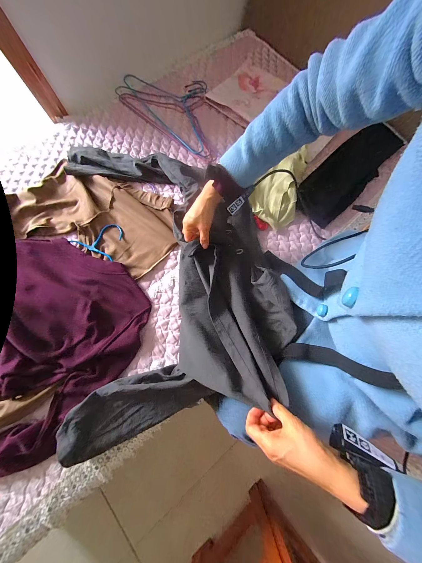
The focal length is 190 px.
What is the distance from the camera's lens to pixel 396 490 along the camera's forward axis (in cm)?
20.5

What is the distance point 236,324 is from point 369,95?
0.367 m

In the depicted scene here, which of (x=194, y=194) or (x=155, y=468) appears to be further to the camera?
(x=155, y=468)

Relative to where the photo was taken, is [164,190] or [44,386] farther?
[164,190]

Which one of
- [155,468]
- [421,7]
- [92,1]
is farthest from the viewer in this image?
[155,468]

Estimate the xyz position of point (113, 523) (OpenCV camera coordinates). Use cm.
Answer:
(-34.1, 84.3, 66.4)

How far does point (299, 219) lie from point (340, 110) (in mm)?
326

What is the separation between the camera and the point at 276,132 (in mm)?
278

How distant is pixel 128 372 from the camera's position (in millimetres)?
419

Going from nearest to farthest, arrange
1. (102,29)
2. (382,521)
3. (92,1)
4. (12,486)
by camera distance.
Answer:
(382,521) → (12,486) → (92,1) → (102,29)

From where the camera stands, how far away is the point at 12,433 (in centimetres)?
36.5

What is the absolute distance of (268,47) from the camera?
70.9cm

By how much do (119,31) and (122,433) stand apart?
1145 mm

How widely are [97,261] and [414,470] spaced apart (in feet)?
2.831

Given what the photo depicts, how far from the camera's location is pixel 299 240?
1.694ft

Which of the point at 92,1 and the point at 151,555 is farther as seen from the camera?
the point at 151,555

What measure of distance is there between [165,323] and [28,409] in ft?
1.043

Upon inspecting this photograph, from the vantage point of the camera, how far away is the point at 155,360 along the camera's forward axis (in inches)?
16.85

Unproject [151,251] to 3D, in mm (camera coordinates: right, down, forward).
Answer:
(-156, -77, 497)

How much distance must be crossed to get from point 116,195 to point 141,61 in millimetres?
659

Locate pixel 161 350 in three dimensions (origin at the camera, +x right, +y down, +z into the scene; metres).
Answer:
(-0.114, 0.157, 0.434)

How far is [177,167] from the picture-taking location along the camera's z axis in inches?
19.83

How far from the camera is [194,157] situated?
0.588m
